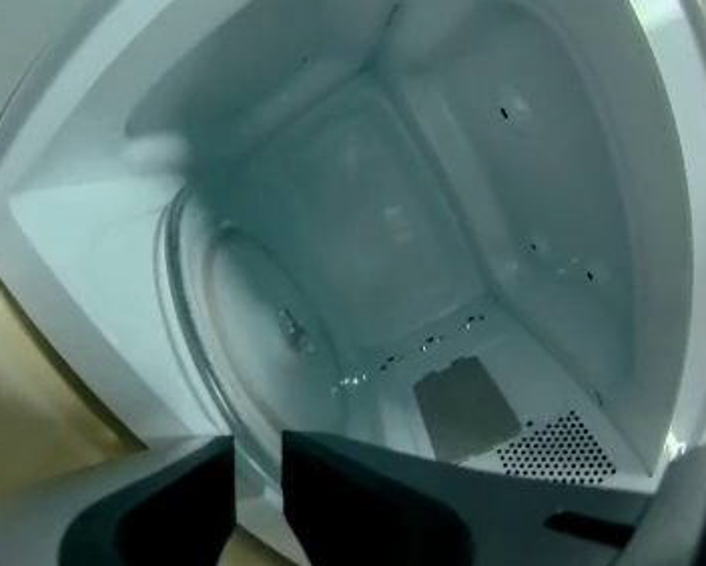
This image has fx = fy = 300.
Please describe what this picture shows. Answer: The picture shows a gripper's dark fingertips in front of the white interior of a microwave, which contains a round glass turntable plate and has a perforated vent and a tan rectangular panel on one wall.
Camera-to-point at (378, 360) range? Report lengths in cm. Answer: 35.2 cm
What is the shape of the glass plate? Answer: Round and flat
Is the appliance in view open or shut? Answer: Open
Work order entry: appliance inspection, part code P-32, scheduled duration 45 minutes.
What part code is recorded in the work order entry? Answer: The recorded part code is P-32.
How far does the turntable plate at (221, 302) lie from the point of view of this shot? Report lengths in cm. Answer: 15.1 cm
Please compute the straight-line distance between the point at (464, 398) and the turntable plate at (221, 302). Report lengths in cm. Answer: 22.0 cm
